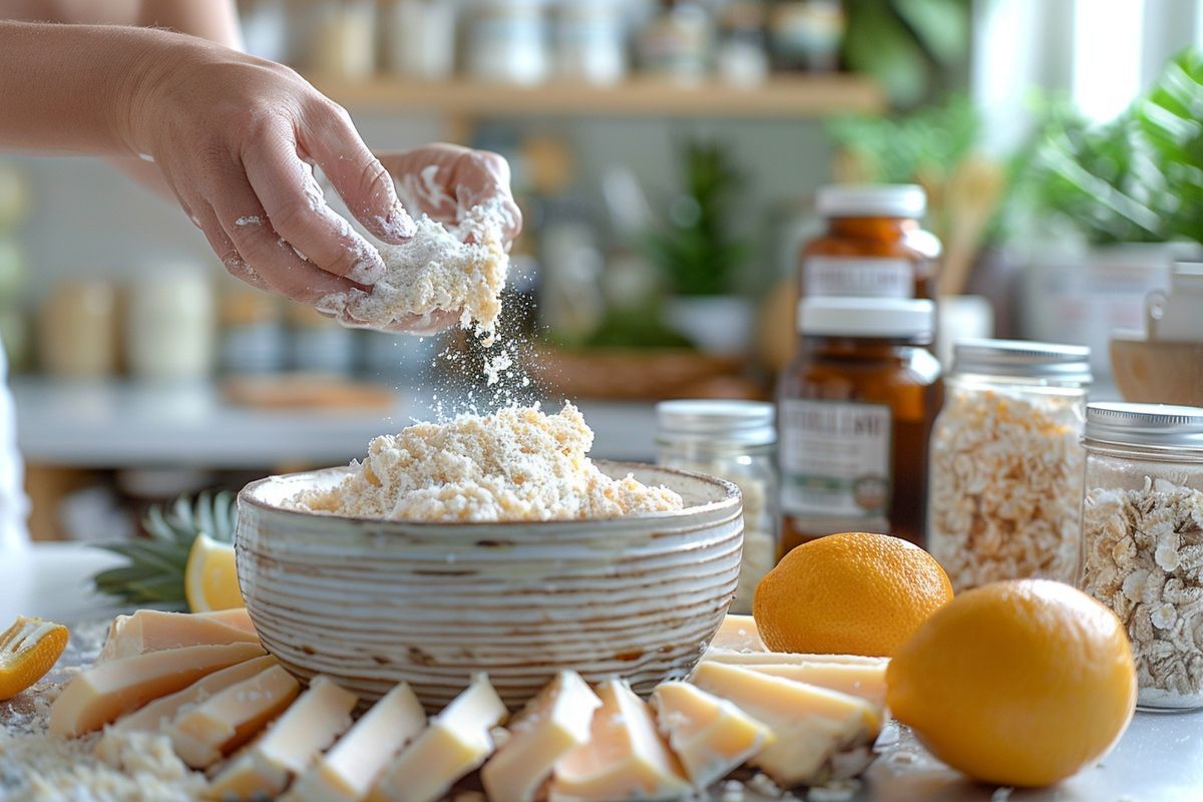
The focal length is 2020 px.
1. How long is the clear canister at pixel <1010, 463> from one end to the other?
10.1 centimeters
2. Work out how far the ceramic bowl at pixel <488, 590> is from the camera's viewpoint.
64.8 centimeters
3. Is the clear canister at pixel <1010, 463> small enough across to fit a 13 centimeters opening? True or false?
true
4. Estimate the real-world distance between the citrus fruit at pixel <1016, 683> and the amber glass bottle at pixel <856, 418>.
27.5 centimeters
